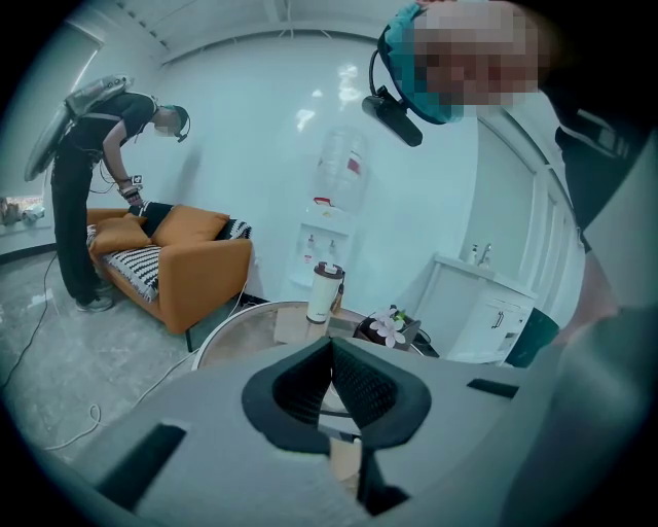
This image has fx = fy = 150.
Q: which one closer to camera, the spot at pixel 226,326 or the spot at pixel 285,148?
A: the spot at pixel 226,326
Q: Straight-line distance, the spot at pixel 226,326 to the spot at pixel 251,334?
A: 3.2 inches
Q: please estimate depth for the spot at pixel 273,222
A: 41.4 inches
Q: Hey, which is nearer the camera, the spot at pixel 251,334 or the spot at pixel 328,179?
A: the spot at pixel 251,334
